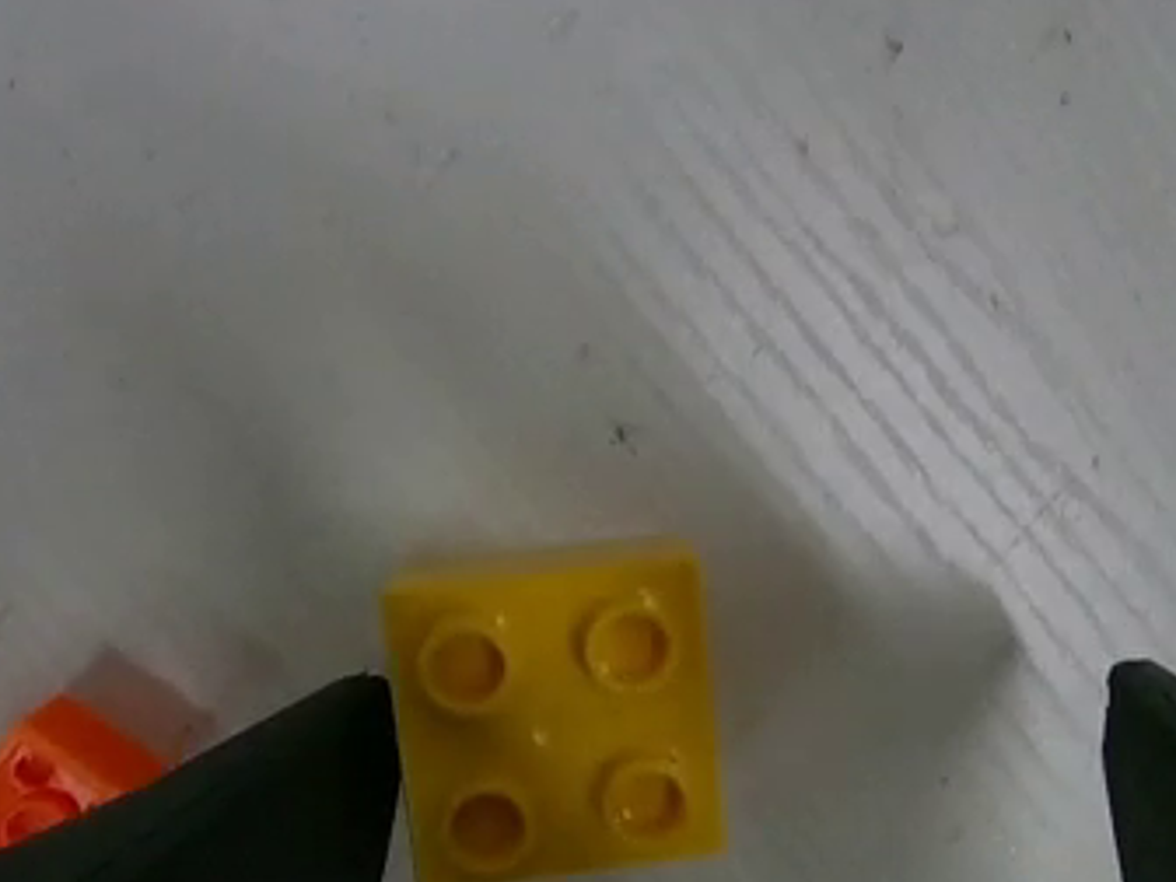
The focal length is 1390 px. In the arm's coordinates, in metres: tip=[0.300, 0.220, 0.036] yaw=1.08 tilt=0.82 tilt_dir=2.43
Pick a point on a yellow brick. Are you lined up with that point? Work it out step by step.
Yellow brick: pixel (547, 712)
Spot straight below the gripper: (733, 681)
Error right in the image: about -0.021 m
Error up in the image: about 0.001 m
Image right, in the arm's axes = (cos(yaw), sin(yaw)) = (cos(1.08), sin(1.08)) = (0.471, 0.882)
Image up, in the arm's axes = (-sin(yaw), cos(yaw)) = (-0.882, 0.471)
Move = error right * image right + error up * image up = -0.021 * (0.471, 0.882) + 0.001 * (-0.882, 0.471) = (-0.011, -0.018) m
Target = tip + move = (0.300, 0.220) + (-0.011, -0.018) = (0.289, 0.202) m
Length of the move = sqrt((-0.011)^2 + (-0.018)^2) = 0.021 m
Lined up (within 0.02 m)? 0.021 >= 0.02, so no
